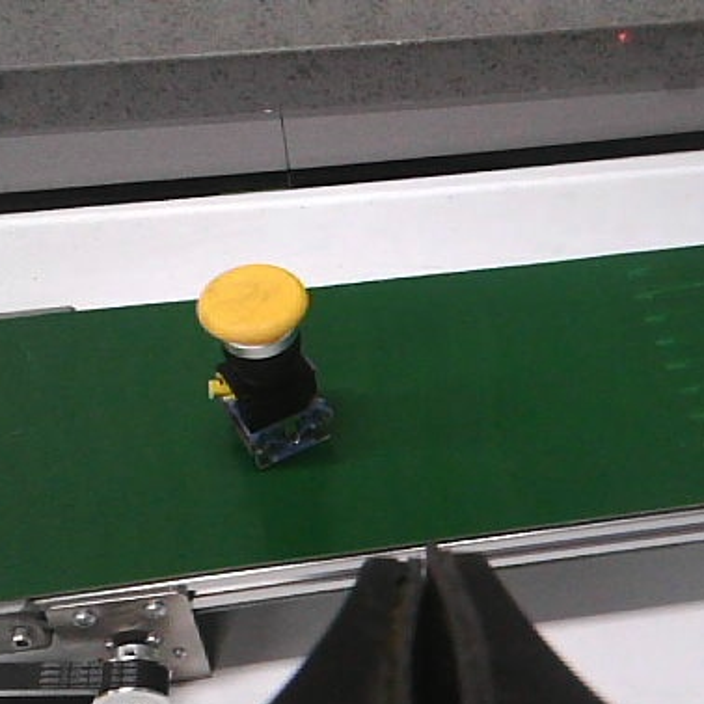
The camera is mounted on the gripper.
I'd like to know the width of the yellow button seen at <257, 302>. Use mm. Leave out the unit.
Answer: 38
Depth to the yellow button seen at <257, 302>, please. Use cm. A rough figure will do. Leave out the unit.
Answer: 31
